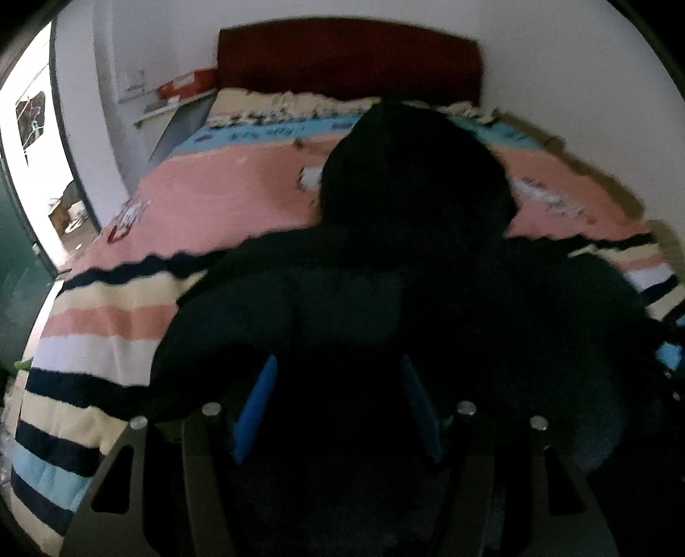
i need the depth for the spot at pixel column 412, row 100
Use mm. The camera is 1119 mm from the spot at pixel column 412, row 100.
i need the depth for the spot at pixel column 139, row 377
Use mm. The camera is 167 mm from the spot at pixel column 139, row 377.
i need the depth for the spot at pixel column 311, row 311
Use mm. The camera is 144 mm from the spot at pixel column 311, row 311.
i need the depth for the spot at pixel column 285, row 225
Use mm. The camera is 324 mm from the spot at pixel column 285, row 225.
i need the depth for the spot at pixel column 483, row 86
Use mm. The camera is 1058 mm from the spot at pixel column 483, row 86.
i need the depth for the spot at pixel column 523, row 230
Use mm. The camera is 368 mm from the spot at pixel column 523, row 230.
